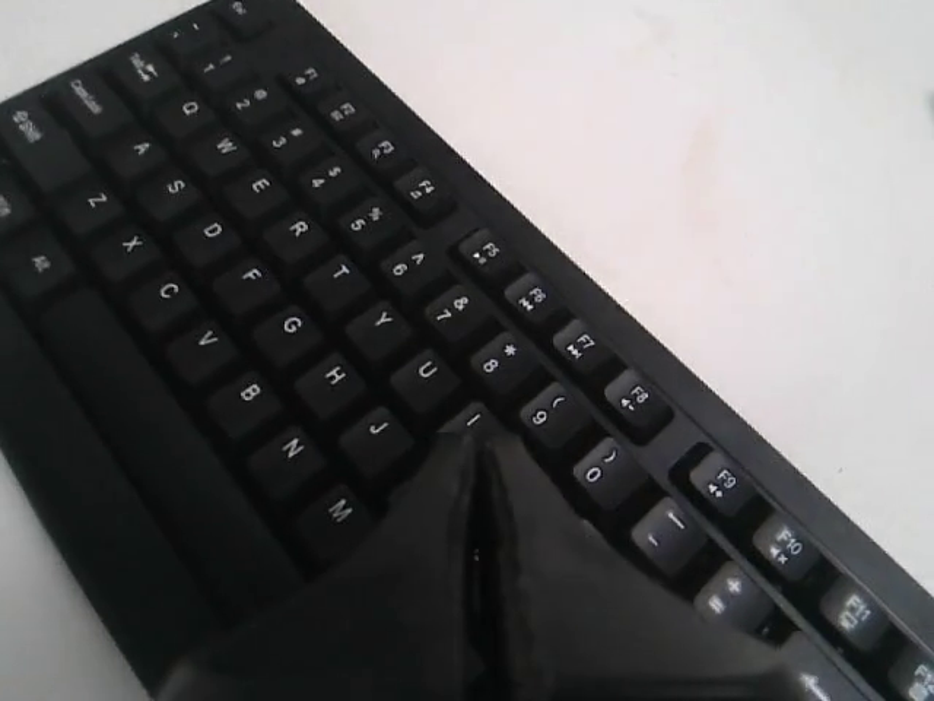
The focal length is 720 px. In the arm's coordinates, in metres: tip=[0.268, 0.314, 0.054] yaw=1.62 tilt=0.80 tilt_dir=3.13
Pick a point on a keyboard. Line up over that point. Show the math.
Keyboard: pixel (264, 285)
Spot straight below the gripper: (453, 559)
Offset right in the image ≈ -0.052 m
Offset up in the image ≈ 0.071 m
Image right, in the arm's axes = (cos(yaw), sin(yaw)) = (cos(1.62), sin(1.62)) = (-0.049, 0.999)
Image up, in the arm's axes = (-sin(yaw), cos(yaw)) = (-0.999, -0.049)
Move = offset right * image right + offset up * image up = -0.052 * (-0.049, 0.999) + 0.071 * (-0.999, -0.049) = (-0.068, -0.055) m
New position = tip + move = (0.268, 0.314) + (-0.068, -0.055) = (0.200, 0.259) m
Length of the move = sqrt((-0.068)^2 + (-0.055)^2) = 0.087 m
Lined up before moving (within 0.02 m)? 0.087 >= 0.02, so no
